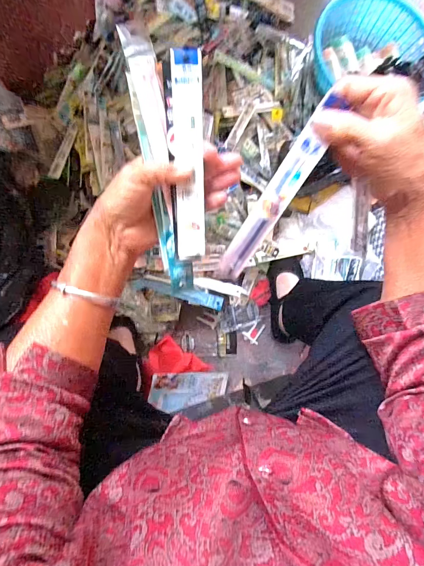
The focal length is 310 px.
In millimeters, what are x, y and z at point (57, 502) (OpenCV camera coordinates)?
(-105, 149, 213)

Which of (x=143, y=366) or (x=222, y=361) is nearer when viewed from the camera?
(x=143, y=366)

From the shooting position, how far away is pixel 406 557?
15.2 cm

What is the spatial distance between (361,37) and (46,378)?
3.663 ft

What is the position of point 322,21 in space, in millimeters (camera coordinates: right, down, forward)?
(270, -638, 764)

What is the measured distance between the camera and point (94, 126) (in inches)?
26.43

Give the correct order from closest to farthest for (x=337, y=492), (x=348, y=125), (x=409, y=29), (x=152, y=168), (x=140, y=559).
(x=140, y=559), (x=337, y=492), (x=348, y=125), (x=152, y=168), (x=409, y=29)

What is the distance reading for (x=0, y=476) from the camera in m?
0.203

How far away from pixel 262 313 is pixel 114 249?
21.20 inches

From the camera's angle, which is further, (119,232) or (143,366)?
(143,366)

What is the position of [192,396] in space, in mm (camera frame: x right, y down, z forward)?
(-43, 254, 703)

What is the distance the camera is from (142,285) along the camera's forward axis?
2.333ft

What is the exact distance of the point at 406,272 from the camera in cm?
27.8

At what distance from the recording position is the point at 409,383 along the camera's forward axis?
11.00 inches

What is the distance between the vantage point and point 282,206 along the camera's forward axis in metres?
0.278

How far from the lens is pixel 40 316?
0.858 feet

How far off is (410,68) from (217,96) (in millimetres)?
468

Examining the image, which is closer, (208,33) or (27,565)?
(27,565)

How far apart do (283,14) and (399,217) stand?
0.893m

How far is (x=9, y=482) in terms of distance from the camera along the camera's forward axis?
201 millimetres

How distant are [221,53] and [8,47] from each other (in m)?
0.467

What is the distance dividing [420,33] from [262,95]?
0.447 meters

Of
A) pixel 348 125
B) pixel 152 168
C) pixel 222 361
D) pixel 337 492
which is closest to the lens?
pixel 337 492
